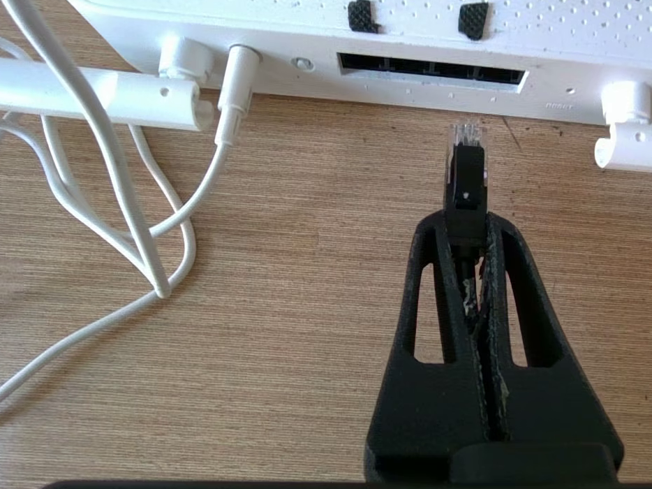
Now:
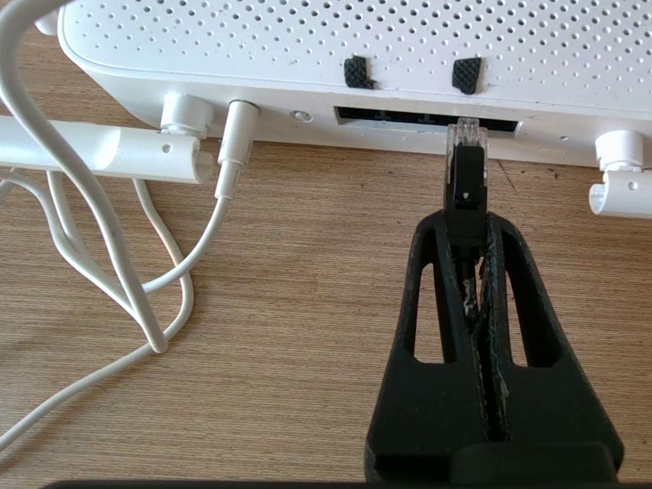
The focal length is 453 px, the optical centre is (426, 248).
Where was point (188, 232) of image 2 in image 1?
[186, 184]
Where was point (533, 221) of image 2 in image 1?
[537, 178]
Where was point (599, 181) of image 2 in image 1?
[605, 135]
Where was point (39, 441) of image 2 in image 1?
[37, 390]
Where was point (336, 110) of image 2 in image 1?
[339, 57]
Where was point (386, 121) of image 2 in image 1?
[390, 71]
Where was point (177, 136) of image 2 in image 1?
[176, 81]
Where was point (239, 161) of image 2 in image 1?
[240, 107]
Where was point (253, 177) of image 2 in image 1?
[253, 130]
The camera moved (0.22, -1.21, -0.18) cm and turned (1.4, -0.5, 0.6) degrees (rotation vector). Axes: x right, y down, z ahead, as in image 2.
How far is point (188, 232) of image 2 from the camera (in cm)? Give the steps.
Same point in image 1: (186, 184)
Lens distortion: small
Without the rotation = (186, 184) rotated by (-1.4, 0.5, -0.6) degrees = (191, 198)
Disparity in y = 198 − 232 = -34 px
Pixels from centre = 198 − 248 = -50 px
Depth = (focal length × move down − pixels from centre × move ahead) ÷ disparity = (453 × (-1.21) − (-50) × (-0.18)) ÷ (-34) = (-548.13 − 9) ÷ (-34) = -557.13 ÷ (-34) = 16.4 cm
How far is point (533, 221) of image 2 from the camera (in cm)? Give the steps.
Same point in image 1: (537, 178)
Lens distortion: small
Without the rotation = (537, 178) rotated by (-1.4, 0.5, -0.6) degrees = (540, 188)
Disparity in y = 188 − 221 = -33 px
Pixels from centre = 188 − 248 = -60 px
Depth = (focal length × move down − pixels from centre × move ahead) ÷ disparity = (453 × (-1.21) − (-60) × (-0.18)) ÷ (-33) = (-548.13 − 10.8) ÷ (-33) = -558.93 ÷ (-33) = 16.9 cm
